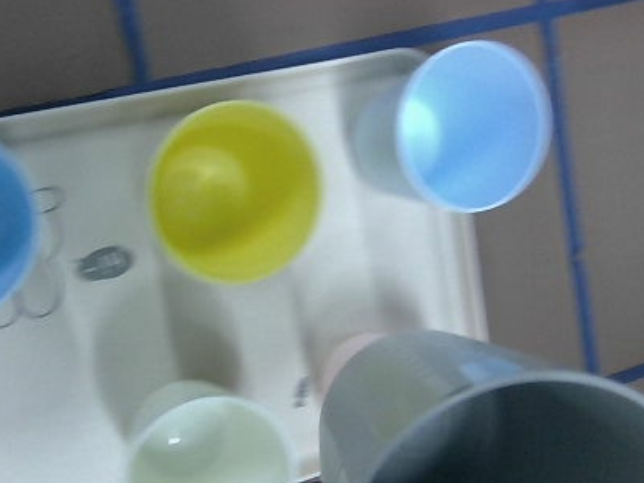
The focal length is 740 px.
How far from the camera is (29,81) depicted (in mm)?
357

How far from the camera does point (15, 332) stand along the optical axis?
35.6 centimetres

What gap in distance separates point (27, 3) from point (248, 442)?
238mm

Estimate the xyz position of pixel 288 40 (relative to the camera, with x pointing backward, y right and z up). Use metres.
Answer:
(-0.401, -0.018, 0.108)

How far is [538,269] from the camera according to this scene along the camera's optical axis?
463 millimetres

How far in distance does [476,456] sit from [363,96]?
232mm

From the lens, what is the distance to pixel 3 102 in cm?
35.4

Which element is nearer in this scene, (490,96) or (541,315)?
(490,96)

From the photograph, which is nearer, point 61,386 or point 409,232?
point 61,386

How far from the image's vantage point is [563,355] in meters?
0.474

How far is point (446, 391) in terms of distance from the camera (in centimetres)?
14.9

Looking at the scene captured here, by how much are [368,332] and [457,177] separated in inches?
3.92

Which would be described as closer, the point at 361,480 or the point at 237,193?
the point at 361,480

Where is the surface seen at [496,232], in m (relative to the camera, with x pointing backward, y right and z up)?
(-0.451, 0.105, 0.005)

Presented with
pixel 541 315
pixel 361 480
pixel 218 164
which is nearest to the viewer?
pixel 361 480

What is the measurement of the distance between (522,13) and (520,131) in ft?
0.380

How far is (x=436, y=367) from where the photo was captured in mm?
171

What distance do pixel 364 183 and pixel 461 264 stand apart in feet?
0.254

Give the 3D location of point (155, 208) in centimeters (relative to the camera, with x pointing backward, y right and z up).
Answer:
(-31.1, -7.1, 1.4)

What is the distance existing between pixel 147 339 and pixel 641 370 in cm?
32.4

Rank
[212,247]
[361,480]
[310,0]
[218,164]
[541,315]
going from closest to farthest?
[361,480] → [212,247] → [218,164] → [310,0] → [541,315]

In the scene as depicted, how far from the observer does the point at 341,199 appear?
1.345ft

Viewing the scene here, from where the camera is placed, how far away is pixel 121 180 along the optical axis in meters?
0.371
